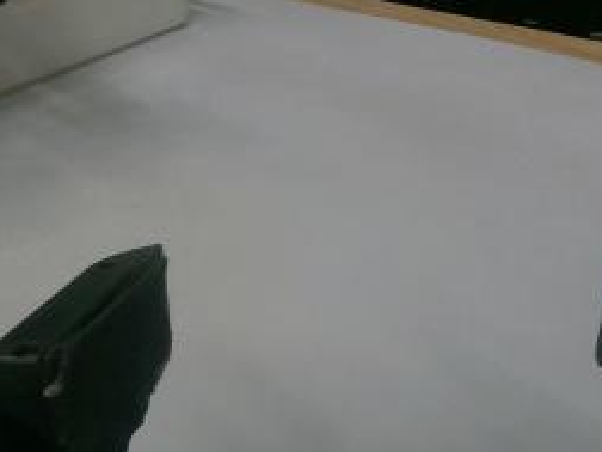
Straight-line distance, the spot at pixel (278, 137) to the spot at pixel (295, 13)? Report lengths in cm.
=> 23.3
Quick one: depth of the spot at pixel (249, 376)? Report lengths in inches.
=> 7.4
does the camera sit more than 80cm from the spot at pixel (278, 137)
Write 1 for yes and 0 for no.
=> 0
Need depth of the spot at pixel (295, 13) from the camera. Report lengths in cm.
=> 50.0
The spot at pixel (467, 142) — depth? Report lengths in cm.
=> 29.7
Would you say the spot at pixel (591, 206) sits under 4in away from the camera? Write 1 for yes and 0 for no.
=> 0
